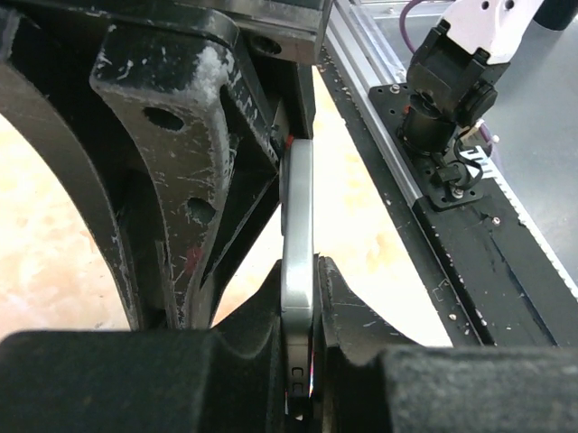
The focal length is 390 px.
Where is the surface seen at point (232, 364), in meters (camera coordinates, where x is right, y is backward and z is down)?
(-0.006, -0.041, 0.016)

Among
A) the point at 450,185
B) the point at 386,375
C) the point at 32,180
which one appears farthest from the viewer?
the point at 450,185

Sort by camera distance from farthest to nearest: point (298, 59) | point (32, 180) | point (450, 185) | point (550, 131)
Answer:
point (550, 131), point (450, 185), point (32, 180), point (298, 59)

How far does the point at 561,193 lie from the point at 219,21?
1.787ft

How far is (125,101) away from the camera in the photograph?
0.070 meters

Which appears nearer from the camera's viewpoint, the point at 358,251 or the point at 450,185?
the point at 358,251

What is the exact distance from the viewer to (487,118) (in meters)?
0.534

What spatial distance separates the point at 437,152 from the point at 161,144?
43.8cm

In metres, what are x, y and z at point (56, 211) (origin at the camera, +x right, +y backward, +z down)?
(-0.226, -0.387, -0.005)

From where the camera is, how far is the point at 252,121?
0.300 ft

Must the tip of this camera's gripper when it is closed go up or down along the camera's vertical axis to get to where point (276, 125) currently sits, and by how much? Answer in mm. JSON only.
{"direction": "up", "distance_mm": 47}

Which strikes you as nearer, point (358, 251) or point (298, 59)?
point (298, 59)

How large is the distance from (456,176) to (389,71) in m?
0.203

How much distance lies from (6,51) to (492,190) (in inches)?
19.39

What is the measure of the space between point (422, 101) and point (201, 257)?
0.386 metres

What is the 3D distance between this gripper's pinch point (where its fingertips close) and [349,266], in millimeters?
253

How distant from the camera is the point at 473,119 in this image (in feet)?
1.280

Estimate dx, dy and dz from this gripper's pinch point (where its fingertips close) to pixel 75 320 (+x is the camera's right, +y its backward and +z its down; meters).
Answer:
(-0.188, -0.188, 0.069)

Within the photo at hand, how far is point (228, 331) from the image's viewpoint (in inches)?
3.14

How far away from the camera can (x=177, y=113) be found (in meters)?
0.071

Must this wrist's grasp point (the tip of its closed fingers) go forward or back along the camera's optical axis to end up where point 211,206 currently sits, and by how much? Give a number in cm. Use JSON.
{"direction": "back", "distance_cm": 4.9}

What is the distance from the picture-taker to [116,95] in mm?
69

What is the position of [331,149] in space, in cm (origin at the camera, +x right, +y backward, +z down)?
(5.2, -47.2, -8.1)

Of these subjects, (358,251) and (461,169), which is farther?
(461,169)

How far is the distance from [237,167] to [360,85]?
0.457 meters

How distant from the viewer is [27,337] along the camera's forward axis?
34mm

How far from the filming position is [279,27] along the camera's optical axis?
2.85 inches
